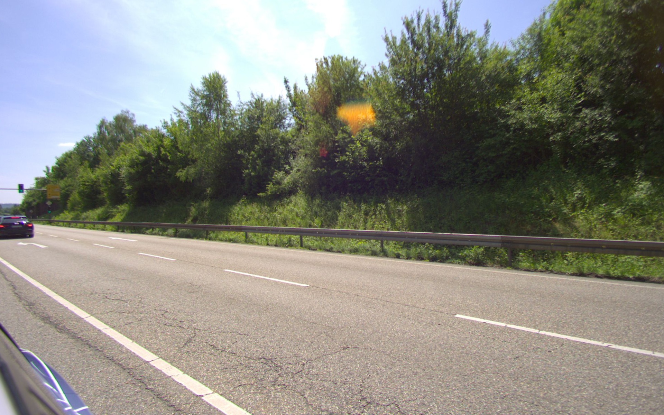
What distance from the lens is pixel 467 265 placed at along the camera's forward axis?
29.4 ft

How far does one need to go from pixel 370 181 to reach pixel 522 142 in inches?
261

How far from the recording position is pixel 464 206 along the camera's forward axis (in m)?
12.0

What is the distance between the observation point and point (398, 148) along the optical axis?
14902 millimetres

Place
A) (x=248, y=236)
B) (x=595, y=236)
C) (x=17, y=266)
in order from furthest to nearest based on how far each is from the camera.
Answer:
(x=248, y=236) > (x=17, y=266) > (x=595, y=236)

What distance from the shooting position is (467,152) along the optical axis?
14.2 m

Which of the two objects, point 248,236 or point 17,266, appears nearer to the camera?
point 17,266

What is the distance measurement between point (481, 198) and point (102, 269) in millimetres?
12020

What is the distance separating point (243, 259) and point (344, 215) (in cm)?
608

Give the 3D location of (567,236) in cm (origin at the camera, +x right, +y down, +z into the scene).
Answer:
(570, 70, 817)

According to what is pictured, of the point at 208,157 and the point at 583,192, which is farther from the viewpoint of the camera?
the point at 208,157

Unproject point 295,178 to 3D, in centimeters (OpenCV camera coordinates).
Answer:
(-191, -163, 2110)

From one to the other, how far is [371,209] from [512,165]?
5.60m

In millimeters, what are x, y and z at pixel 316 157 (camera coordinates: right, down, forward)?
(-570, -2532, 18606)

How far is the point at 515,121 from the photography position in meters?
12.5

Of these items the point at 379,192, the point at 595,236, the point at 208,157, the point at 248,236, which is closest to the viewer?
the point at 595,236

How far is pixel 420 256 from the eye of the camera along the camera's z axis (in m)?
10.8

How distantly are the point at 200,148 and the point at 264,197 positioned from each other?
6328 millimetres

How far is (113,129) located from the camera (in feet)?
236

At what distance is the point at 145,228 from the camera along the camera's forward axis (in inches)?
1056

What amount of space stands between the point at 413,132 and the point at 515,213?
18.2ft

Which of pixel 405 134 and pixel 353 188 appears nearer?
pixel 405 134

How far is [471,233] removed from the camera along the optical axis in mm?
11301
